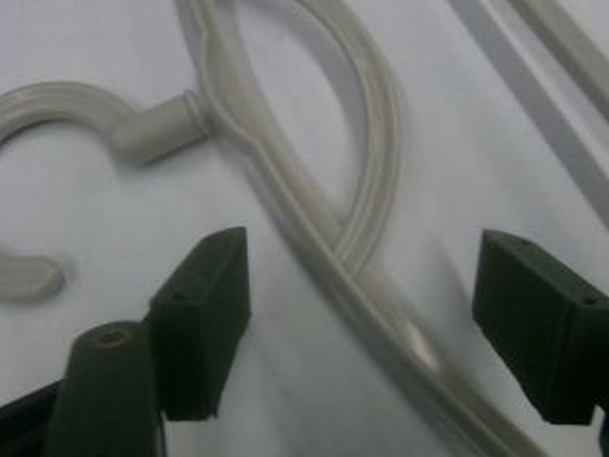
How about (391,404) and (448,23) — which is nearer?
(391,404)

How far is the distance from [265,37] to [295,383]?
0.108 metres

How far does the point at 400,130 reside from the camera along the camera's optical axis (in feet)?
0.403

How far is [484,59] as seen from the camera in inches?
5.23

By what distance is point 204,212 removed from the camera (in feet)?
0.390

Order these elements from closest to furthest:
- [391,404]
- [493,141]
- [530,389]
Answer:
[530,389] < [391,404] < [493,141]

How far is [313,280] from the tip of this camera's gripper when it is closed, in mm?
13

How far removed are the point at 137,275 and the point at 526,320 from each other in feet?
0.310

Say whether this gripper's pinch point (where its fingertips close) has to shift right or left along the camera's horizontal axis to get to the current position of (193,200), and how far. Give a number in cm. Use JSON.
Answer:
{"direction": "left", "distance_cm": 4.6}

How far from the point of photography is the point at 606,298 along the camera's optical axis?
6.5cm

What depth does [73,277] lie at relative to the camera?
11.4 cm

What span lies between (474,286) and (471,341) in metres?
0.015

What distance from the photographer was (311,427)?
0.100m

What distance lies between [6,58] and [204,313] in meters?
0.127

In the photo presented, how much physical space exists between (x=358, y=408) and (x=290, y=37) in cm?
11.5

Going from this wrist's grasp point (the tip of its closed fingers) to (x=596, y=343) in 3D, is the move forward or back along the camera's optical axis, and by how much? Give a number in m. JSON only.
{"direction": "back", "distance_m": 0.048}

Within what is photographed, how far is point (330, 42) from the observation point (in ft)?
0.446

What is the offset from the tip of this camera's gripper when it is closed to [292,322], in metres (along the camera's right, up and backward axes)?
(-0.018, -0.016, 0.003)

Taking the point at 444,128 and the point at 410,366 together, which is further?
the point at 444,128

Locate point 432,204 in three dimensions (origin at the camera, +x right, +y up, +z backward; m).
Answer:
(0.037, 0.007, -0.117)

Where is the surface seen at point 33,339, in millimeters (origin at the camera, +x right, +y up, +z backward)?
(-70, -29, -109)

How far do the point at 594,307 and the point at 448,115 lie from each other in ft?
0.262

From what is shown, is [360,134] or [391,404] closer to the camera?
[391,404]

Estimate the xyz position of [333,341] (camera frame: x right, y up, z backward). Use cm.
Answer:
(0.8, -2.9, -10.6)

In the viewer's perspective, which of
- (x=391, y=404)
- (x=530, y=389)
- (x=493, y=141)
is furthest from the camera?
(x=493, y=141)

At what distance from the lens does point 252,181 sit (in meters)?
0.121

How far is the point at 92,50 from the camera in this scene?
0.449 ft
